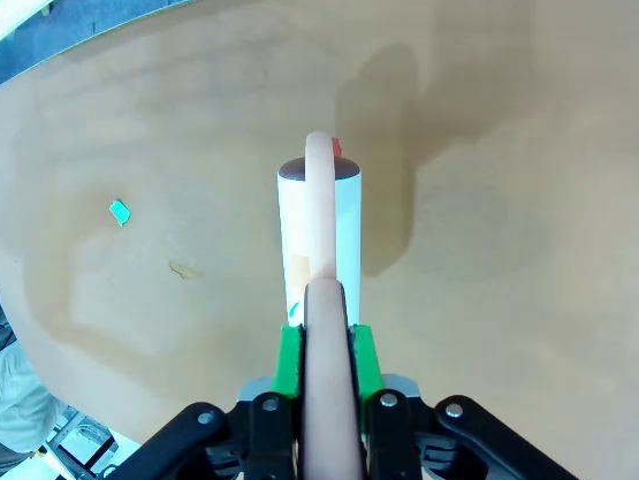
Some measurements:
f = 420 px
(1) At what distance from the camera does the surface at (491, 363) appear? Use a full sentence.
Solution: In this image, the depth of the surface at (491, 363) is roughly 11.0 in.
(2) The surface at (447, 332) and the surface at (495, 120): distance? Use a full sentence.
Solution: The surface at (447, 332) and the surface at (495, 120) sit about 6.0 in from each other.
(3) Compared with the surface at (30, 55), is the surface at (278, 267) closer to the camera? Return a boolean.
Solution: true
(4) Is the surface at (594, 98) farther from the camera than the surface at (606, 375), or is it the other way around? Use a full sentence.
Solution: Out of the surface at (594, 98) and the surface at (606, 375), the one further from the camera is the surface at (606, 375).
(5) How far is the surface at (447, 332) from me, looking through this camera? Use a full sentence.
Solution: The distance from the camera to the surface at (447, 332) is 11.2 in.
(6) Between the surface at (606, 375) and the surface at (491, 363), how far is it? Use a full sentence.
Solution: The segment joining the surface at (491, 363) and the surface at (606, 375) has a length of 3.7 in.
